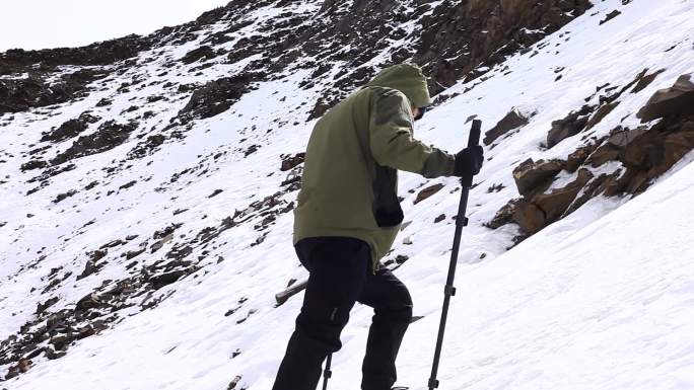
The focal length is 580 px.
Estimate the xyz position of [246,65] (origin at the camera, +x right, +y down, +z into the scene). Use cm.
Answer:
(-819, -1053, 4691)

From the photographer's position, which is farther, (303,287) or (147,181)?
(147,181)

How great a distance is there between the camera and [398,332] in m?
3.16

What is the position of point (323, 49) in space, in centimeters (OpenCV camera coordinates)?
(-169, -1033, 4088)

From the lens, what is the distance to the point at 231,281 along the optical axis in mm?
11102

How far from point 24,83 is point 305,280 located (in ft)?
176

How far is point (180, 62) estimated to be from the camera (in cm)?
5447

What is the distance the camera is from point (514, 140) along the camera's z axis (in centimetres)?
1031

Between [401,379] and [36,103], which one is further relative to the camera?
[36,103]

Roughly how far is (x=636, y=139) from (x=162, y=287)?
1060cm

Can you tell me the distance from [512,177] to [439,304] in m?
3.54

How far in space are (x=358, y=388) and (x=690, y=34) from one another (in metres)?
7.90

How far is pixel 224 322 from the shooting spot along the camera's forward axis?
8.91 meters

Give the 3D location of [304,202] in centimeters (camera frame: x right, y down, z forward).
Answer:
(-21, 3, 284)

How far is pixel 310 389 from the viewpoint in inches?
106

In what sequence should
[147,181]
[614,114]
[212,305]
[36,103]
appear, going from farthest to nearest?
[36,103]
[147,181]
[212,305]
[614,114]

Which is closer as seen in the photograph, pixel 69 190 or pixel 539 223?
pixel 539 223

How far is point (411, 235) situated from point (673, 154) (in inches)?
152

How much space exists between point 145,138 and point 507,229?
33.9m

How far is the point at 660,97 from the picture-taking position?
6191 mm

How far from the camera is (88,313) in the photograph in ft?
43.8

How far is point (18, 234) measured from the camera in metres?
26.5

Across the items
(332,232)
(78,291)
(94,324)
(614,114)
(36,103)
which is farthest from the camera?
(36,103)
